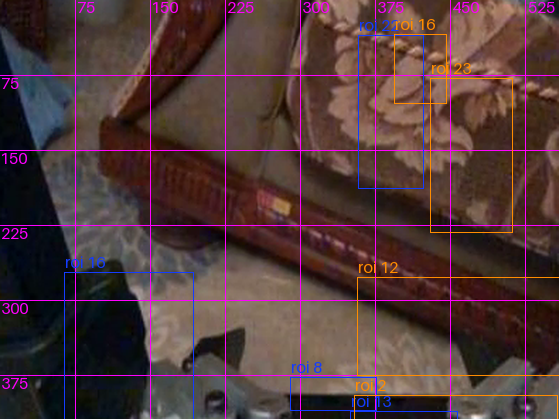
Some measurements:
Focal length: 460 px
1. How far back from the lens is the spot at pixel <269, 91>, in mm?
I'd estimate 692 millimetres.
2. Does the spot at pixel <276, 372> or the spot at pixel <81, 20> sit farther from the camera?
The spot at pixel <81, 20> lies farther out.
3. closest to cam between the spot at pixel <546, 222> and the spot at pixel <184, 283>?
The spot at pixel <546, 222> is the nearer one.
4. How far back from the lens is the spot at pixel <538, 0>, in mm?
That's 1005 millimetres.
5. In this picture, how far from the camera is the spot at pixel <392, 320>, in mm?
Somewhere near 861 millimetres.
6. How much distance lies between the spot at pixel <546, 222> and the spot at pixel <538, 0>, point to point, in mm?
Best guess: 633 millimetres.
